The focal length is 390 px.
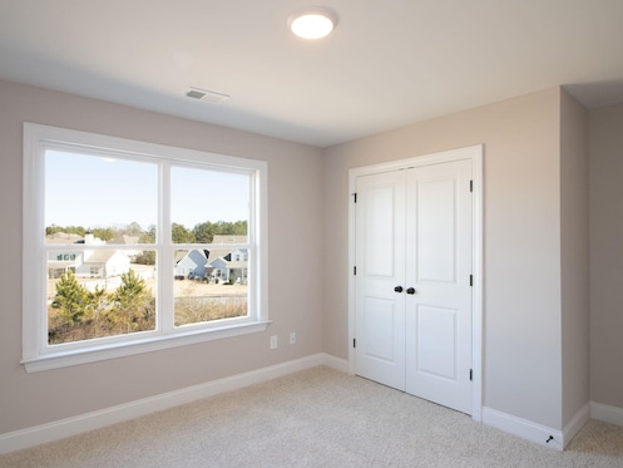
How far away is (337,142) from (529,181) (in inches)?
81.1

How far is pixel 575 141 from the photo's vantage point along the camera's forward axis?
9.94 feet

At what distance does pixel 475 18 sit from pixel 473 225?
1.70 metres

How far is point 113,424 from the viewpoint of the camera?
119 inches

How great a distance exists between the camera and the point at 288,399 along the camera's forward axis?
3.52m

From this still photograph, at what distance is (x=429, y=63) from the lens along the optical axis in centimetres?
244

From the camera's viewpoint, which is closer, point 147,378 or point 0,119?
point 0,119

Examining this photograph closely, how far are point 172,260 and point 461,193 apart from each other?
259cm

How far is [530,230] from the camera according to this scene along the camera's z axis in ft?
9.50

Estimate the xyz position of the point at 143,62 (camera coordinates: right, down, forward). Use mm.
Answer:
(-1033, -1055, 2437)

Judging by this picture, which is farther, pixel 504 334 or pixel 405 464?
pixel 504 334

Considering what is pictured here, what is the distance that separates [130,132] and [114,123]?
0.44 ft

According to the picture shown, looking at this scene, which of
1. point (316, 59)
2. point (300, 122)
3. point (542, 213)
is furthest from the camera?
point (300, 122)

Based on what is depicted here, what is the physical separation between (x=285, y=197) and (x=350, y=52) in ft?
6.98

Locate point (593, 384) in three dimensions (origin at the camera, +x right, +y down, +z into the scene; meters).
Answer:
(2.31, 1.23, 3.19)

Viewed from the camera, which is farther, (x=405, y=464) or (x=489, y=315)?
(x=489, y=315)

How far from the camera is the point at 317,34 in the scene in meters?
2.07

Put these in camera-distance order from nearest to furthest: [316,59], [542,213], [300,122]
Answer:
1. [316,59]
2. [542,213]
3. [300,122]

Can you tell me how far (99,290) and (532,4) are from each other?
11.1 feet

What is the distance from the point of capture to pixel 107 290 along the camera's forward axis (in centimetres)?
320

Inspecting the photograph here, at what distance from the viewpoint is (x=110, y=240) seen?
3.23 metres

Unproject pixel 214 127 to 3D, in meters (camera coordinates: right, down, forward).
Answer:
(-0.91, -1.01, 3.74)

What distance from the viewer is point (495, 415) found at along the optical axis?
119 inches
